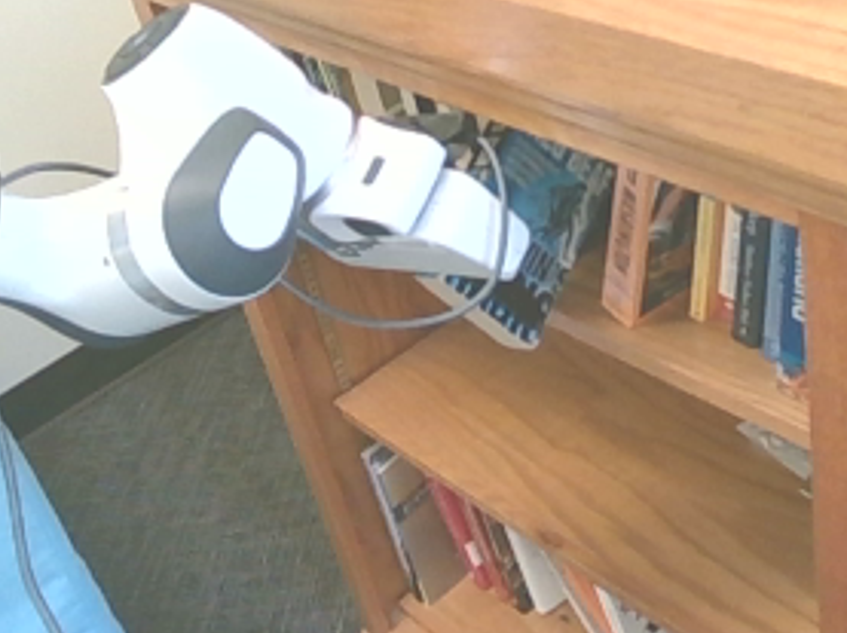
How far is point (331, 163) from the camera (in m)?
0.74
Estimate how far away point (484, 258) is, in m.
0.75
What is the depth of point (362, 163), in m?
0.75
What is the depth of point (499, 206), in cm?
75.9
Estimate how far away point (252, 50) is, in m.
0.71
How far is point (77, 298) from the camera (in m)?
0.70
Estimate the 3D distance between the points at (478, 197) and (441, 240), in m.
0.04
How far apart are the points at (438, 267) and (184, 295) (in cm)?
19.4
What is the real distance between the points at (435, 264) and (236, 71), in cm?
19.0
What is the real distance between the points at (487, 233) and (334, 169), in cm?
10.2
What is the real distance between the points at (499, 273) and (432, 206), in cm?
6.1
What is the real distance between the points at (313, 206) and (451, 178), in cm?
8.6
